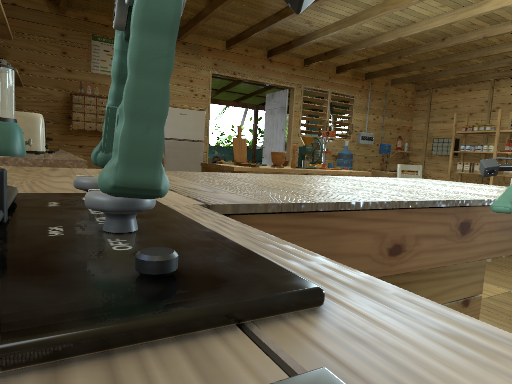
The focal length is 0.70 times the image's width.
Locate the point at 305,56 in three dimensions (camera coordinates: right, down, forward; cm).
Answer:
(75.7, -207.3, 550.8)

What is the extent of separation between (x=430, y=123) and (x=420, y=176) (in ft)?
7.726

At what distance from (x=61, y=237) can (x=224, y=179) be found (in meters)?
0.601

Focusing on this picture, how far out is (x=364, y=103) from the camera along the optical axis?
6403 millimetres

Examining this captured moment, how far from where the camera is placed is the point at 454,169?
6.378 metres

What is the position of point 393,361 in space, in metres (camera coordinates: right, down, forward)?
(0.039, 0.048, 0.102)

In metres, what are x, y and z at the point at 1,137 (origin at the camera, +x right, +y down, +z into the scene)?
(-0.919, -0.197, 1.301)

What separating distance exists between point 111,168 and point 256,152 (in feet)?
29.993

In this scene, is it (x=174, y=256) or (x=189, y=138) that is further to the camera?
(x=189, y=138)

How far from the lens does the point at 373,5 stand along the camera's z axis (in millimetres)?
3578

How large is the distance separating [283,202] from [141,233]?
0.857ft

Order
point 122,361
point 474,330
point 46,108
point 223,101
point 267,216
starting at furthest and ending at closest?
point 223,101, point 46,108, point 267,216, point 474,330, point 122,361

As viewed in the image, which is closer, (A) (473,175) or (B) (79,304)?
(B) (79,304)

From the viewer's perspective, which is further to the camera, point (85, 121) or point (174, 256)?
point (85, 121)

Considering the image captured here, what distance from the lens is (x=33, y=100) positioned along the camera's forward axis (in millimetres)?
3953

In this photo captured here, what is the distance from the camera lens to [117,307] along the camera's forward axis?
0.108m

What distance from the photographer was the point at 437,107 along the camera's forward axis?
6657mm

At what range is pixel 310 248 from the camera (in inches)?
18.77

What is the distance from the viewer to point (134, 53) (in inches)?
6.02

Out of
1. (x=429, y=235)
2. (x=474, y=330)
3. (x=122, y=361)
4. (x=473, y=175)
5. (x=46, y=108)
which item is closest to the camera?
(x=122, y=361)

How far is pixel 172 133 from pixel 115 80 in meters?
4.040

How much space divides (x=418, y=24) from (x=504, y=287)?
2.785 meters

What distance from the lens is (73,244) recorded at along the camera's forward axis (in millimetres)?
174
